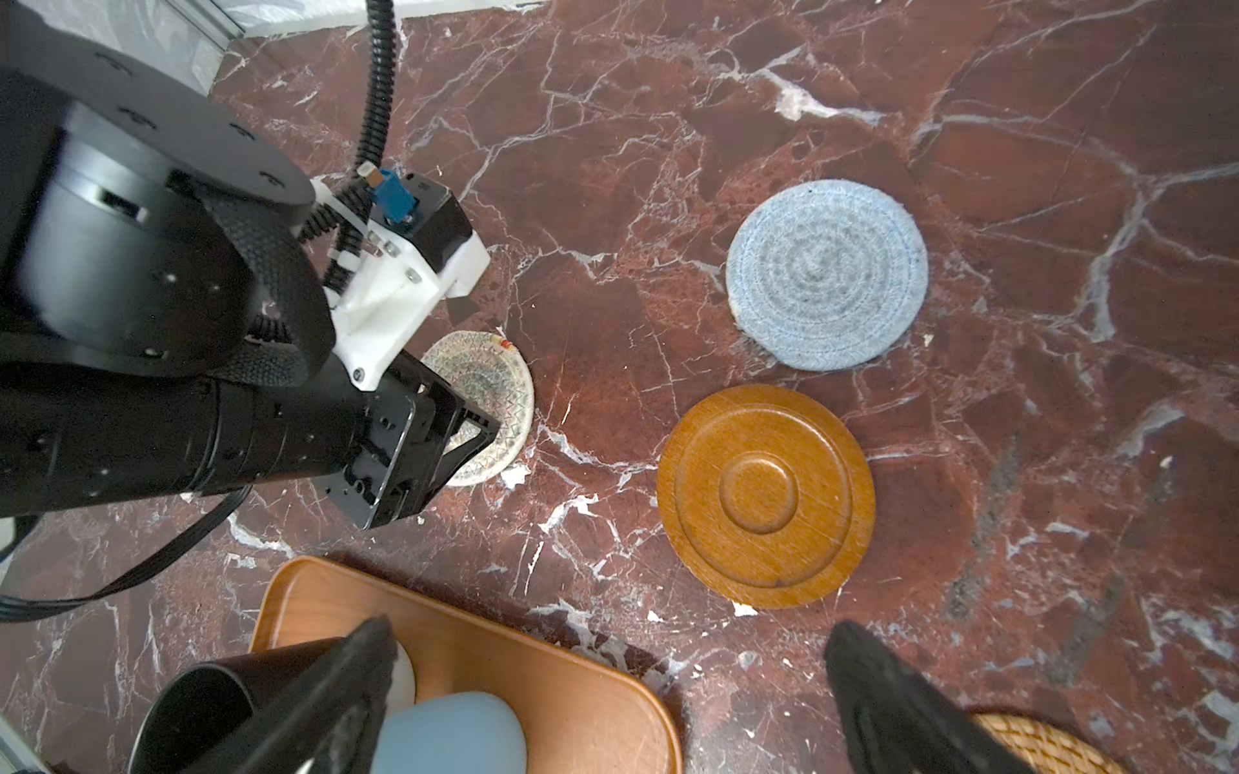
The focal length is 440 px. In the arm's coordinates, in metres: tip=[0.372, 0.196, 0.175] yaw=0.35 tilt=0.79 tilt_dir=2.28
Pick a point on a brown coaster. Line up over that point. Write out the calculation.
Brown coaster: pixel (763, 469)
Going straight down, the gripper lands at: (694, 565)
Error right in the picture ≈ 0.040 m
Error up in the picture ≈ 0.047 m
Picture right, in the arm's axes = (cos(yaw), sin(yaw)) = (cos(0.35), sin(0.35)) = (0.939, 0.343)
Picture up, in the arm's axes = (-sin(yaw), cos(yaw)) = (-0.343, 0.939)
Move = error right · picture right + error up · picture up = 0.040 · (0.939, 0.343) + 0.047 · (-0.343, 0.939) = (0.021, 0.058) m
Goal = tip + move = (0.372, 0.196) + (0.021, 0.058) = (0.393, 0.254) m
Length of the move = √(0.021² + 0.058²) = 0.062 m
Lined up to begin with (within 0.02 m)? 0.062 ≥ 0.02, so no
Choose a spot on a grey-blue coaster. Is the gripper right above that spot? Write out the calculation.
Grey-blue coaster: pixel (828, 262)
Going straight down, the gripper lands at: (694, 565)
Error right in the picture ≈ 0.085 m
Error up in the picture ≈ 0.156 m
Picture right, in the arm's axes = (cos(yaw), sin(yaw)) = (cos(0.35), sin(0.35)) = (0.939, 0.343)
Picture up, in the arm's axes = (-sin(yaw), cos(yaw)) = (-0.343, 0.939)
Move = error right · picture right + error up · picture up = 0.085 · (0.939, 0.343) + 0.156 · (-0.343, 0.939) = (0.026, 0.176) m
Goal = tip + move = (0.372, 0.196) + (0.026, 0.176) = (0.398, 0.372) m
Length of the move = √(0.026² + 0.176²) = 0.178 m
Lined up (within 0.02 m)? 0.178 ≥ 0.02, so no
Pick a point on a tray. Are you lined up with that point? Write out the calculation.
Tray: pixel (595, 724)
Going straight down, the gripper lands at: (694, 565)
Error right in the picture ≈ -0.059 m
Error up in the picture ≈ -0.078 m
Picture right, in the arm's axes = (cos(yaw), sin(yaw)) = (cos(0.35), sin(0.35)) = (0.939, 0.343)
Picture up, in the arm's axes = (-sin(yaw), cos(yaw)) = (-0.343, 0.939)
Move = error right · picture right + error up · picture up = -0.059 · (0.939, 0.343) + (-0.078) · (-0.343, 0.939) = (-0.029, -0.093) m
Goal = tip + move = (0.372, 0.196) + (-0.029, -0.093) = (0.343, 0.103) m
Length of the move = √((-0.029)² + (-0.093)²) = 0.097 m
Lined up (within 0.02 m)? 0.097 ≥ 0.02, so no
